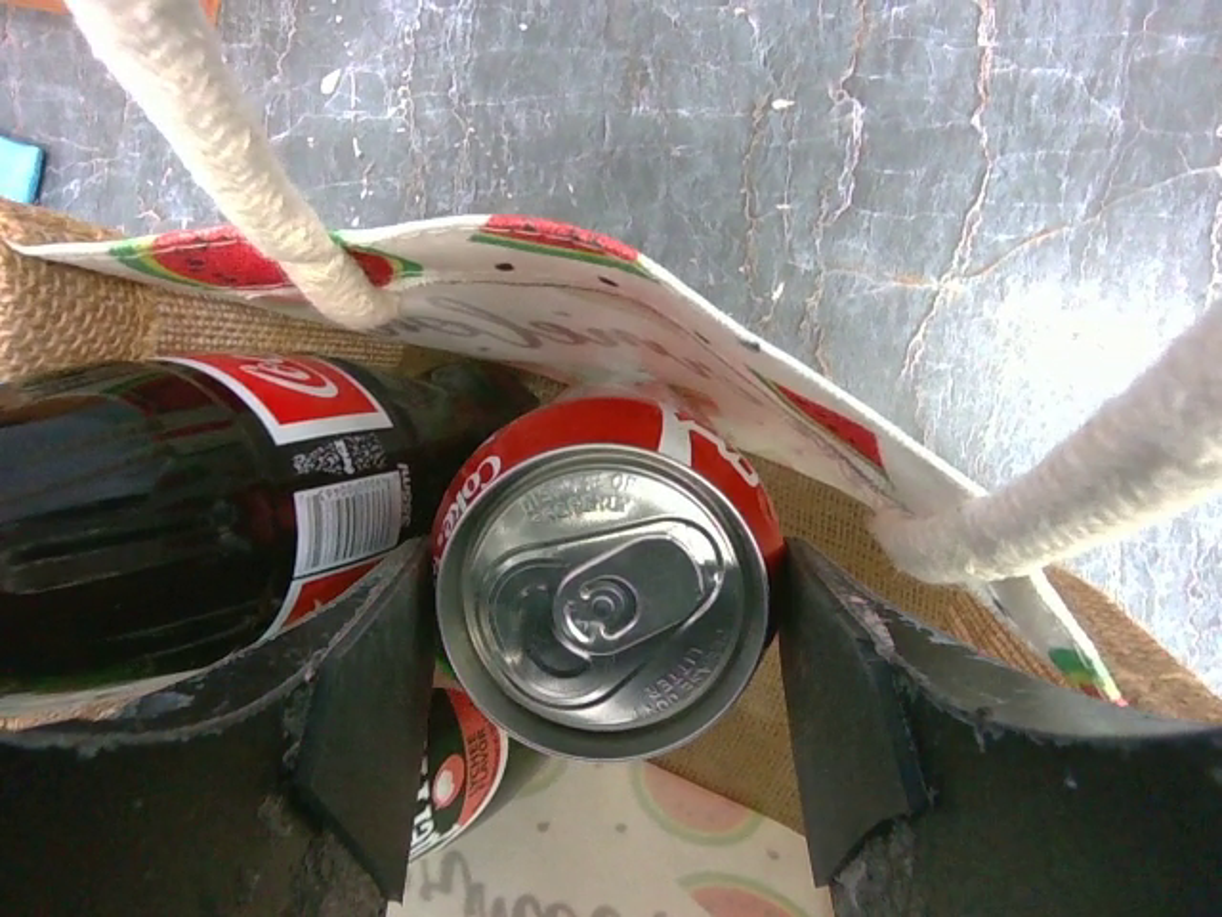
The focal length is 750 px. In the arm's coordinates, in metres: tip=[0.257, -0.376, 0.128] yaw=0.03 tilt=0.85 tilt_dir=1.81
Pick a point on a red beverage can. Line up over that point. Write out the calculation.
Red beverage can: at (604, 595)
Where the gripper would land: (610, 553)
Gap right in the picture ~ 0.006 m
Gap up in the picture ~ -0.001 m
Picture right, in the arm's axes = (cos(yaw), sin(yaw)) = (cos(0.03), sin(0.03)) = (1.000, 0.030)
Picture up, in the arm's axes = (-sin(yaw), cos(yaw)) = (-0.030, 1.000)
Move = gap right * picture right + gap up * picture up = 0.006 * (1.000, 0.030) + (-0.001) * (-0.030, 1.000) = (0.006, -0.001) m
Target = tip + move = (0.257, -0.376) + (0.006, -0.001) = (0.263, -0.377) m
Length of the move = sqrt(0.006**2 + (-0.001)**2) = 0.006 m
Already lined up (within 0.02 m)? 0.006 < 0.02, so yes
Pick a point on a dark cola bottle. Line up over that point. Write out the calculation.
Dark cola bottle: at (174, 501)
Where the gripper would land: (610, 553)
Gap right in the picture ~ -0.050 m
Gap up in the picture ~ 0.016 m
Picture right, in the arm's axes = (cos(yaw), sin(yaw)) = (cos(0.03), sin(0.03)) = (1.000, 0.030)
Picture up, in the arm's axes = (-sin(yaw), cos(yaw)) = (-0.030, 1.000)
Move = gap right * picture right + gap up * picture up = -0.050 * (1.000, 0.030) + 0.016 * (-0.030, 1.000) = (-0.050, 0.015) m
Target = tip + move = (0.257, -0.376) + (-0.050, 0.015) = (0.207, -0.361) m
Length of the move = sqrt((-0.050)**2 + 0.015**2) = 0.052 m
Already lined up (within 0.02 m)? 0.052 >= 0.02, so no
